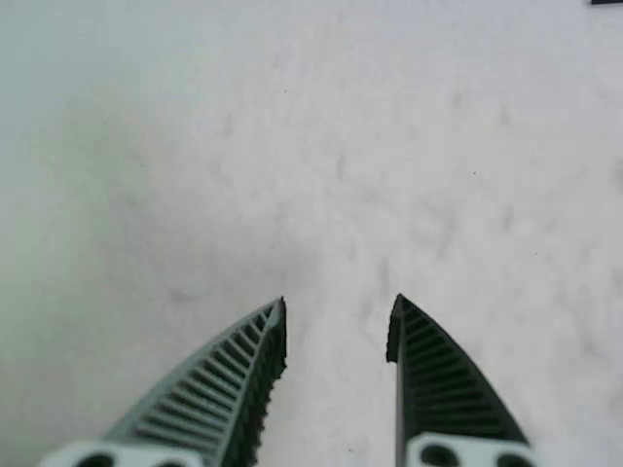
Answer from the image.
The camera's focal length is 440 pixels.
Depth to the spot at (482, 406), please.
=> Approx. 8.2 cm
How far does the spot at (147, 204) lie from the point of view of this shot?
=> Approx. 18.4 cm
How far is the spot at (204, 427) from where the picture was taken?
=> Approx. 8.7 cm
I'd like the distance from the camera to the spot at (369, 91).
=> Approx. 18.8 cm
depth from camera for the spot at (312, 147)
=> Approx. 18.3 cm
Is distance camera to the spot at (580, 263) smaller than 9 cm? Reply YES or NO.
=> NO
